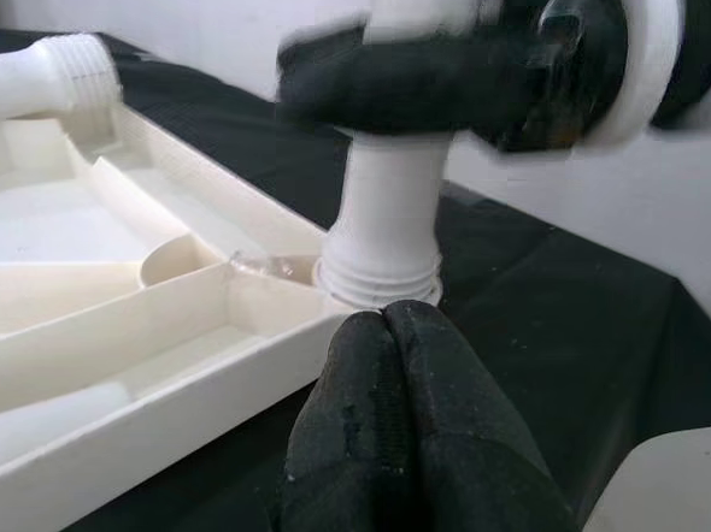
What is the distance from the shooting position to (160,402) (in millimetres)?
159

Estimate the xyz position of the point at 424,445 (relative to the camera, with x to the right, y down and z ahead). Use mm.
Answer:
(9, 23, 61)

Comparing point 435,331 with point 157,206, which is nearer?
point 435,331

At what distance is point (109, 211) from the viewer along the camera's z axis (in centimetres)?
31.3

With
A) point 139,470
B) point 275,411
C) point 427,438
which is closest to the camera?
point 427,438

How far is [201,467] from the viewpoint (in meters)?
0.187

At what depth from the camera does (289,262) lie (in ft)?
0.776

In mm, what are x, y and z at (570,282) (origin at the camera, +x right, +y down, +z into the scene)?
(149, 12, 340)

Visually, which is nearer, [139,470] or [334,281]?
[139,470]

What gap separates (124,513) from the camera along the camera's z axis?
0.168 m

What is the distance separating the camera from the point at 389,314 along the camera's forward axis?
9.2 cm

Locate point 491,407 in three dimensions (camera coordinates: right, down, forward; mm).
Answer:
(18, 18, 63)

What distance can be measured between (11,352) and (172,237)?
96 millimetres

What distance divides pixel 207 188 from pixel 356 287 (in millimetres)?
168

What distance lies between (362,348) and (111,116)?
1.188ft

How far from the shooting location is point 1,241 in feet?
0.889

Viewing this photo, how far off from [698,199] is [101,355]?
387 mm

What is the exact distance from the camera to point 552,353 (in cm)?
27.4

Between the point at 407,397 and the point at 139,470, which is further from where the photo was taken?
the point at 139,470

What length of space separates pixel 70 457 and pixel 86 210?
21.0 cm

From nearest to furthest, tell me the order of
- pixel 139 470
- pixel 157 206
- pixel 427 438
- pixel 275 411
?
1. pixel 427 438
2. pixel 139 470
3. pixel 275 411
4. pixel 157 206

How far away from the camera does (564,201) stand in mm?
414
